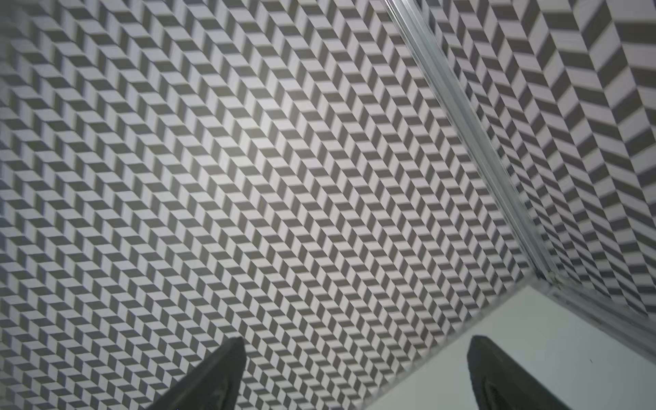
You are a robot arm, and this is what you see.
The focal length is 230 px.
Guess how far point (125,68) is from the lens. Report lengths in cm. Round it. Return JSON.
Answer: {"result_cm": 35}
Which is further off, point (59,345) or point (181,60)? Return JSON.
Answer: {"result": "point (59,345)"}
If I'm looking through this camera, how far away is point (170,70)? Report lengths in cm. Round it. Return JSON.
Answer: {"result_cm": 35}
What is the depth value of point (312,84)? Report lengths in cm. Round it. Return JSON.
Answer: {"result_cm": 38}
In terms of distance to the camera, which is greater: point (128,105) or point (589,208)? Return JSON.
Answer: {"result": "point (128,105)"}
